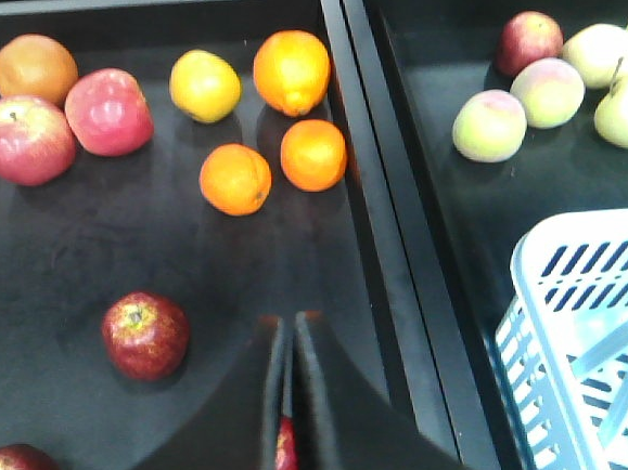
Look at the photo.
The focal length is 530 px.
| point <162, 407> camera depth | 0.469 metres. |
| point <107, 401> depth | 0.471 metres. |
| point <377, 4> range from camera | 0.719 metres. |
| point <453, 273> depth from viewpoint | 0.508 metres. |
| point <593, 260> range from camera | 0.443 metres. |
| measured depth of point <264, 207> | 0.591 metres. |
